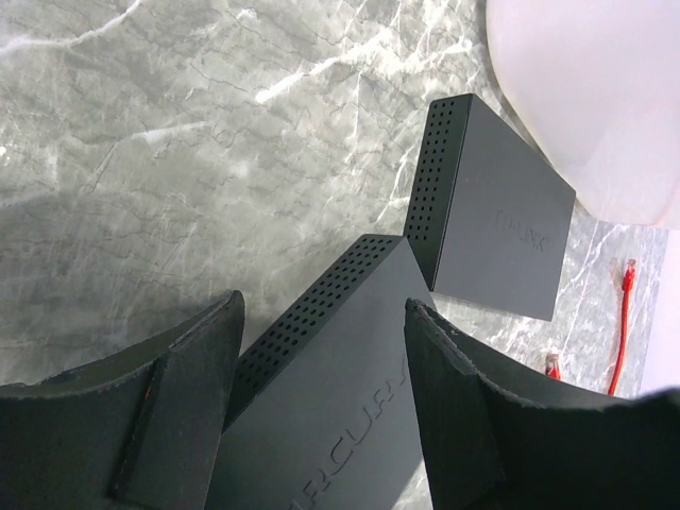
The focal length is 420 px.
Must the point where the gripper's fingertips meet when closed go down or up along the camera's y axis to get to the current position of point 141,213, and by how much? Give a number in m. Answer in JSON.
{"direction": "up", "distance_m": 0.031}

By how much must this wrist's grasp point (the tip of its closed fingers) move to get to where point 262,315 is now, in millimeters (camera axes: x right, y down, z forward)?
(-23, 5, 12)

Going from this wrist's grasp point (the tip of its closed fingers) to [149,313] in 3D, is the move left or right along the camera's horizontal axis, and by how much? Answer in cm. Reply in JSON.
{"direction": "left", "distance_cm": 5.5}

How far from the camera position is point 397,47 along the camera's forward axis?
19.8 centimetres

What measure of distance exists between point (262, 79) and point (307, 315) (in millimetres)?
89

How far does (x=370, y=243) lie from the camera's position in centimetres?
18.2

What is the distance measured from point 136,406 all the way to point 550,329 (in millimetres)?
377

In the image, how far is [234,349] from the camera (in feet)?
0.455

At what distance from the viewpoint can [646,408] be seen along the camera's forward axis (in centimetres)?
3.8

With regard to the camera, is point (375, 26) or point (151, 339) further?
point (375, 26)

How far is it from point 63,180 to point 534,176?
0.247 meters

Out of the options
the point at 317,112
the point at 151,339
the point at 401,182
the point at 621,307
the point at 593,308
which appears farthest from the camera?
the point at 621,307

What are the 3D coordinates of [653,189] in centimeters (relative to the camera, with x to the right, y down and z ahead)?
(21.9, -4.7, 28.6)

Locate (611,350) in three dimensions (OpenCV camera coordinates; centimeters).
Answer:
(34.6, 11.7, 52.2)

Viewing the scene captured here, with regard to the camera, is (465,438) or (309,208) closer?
(465,438)

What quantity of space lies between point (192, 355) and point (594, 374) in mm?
520

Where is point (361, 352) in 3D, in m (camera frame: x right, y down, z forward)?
(0.009, 0.037, 0.165)

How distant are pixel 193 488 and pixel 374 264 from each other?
0.100 metres

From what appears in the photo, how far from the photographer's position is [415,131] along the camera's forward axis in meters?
0.213

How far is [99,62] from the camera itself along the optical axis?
0.380 ft

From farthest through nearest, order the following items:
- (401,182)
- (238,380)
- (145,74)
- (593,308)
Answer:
(593,308) > (401,182) > (238,380) > (145,74)

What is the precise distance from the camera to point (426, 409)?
113 millimetres

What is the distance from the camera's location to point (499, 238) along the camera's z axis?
0.771 feet

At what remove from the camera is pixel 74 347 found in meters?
0.119

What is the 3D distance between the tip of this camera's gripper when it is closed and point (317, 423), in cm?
4.4

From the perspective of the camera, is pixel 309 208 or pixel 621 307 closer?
pixel 309 208

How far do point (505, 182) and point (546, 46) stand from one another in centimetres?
7.3
